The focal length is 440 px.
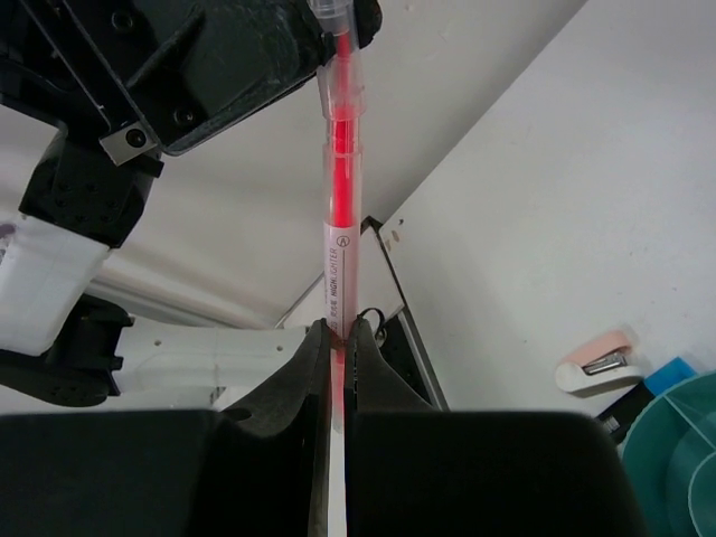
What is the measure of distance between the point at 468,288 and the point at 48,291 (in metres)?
0.419

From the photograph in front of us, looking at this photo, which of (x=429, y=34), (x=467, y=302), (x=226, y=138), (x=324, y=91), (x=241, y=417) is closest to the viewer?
(x=241, y=417)

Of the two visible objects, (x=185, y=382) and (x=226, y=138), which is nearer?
(x=185, y=382)

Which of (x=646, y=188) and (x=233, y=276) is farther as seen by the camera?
(x=233, y=276)

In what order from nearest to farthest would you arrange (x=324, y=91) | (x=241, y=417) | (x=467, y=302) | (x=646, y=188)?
(x=241, y=417) < (x=324, y=91) < (x=646, y=188) < (x=467, y=302)

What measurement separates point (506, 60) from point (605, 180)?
0.901 feet

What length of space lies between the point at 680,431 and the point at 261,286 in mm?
667

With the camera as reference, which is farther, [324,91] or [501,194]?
[501,194]

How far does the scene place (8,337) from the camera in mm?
342

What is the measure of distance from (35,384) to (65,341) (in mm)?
41

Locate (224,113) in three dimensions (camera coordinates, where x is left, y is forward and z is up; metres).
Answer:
(0.036, 0.117, 0.042)

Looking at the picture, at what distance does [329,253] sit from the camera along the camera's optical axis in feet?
0.387

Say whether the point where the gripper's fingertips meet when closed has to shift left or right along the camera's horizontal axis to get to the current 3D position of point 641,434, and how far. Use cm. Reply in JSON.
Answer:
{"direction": "right", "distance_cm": 17.9}

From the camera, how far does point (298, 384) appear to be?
0.295ft

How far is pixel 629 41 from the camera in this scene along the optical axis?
1.587 feet

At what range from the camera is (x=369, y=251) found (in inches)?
28.59

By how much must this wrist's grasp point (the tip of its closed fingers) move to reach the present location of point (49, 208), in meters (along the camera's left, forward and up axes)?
(0.172, 0.101, 0.055)

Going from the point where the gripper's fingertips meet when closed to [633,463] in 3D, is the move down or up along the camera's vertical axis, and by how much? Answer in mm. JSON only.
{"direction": "down", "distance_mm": 98}

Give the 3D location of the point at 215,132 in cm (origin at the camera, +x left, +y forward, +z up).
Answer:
(4.1, 12.5, 3.9)

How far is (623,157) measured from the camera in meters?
0.439

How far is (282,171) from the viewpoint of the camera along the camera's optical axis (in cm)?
67.3

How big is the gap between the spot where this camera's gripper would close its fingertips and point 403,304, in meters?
0.472

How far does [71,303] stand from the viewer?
33.1 centimetres

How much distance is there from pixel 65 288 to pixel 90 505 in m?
0.341

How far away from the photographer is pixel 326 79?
0.304ft

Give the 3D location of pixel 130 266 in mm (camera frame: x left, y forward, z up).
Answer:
(383, 733, 8)

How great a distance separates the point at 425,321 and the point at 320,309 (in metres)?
0.261
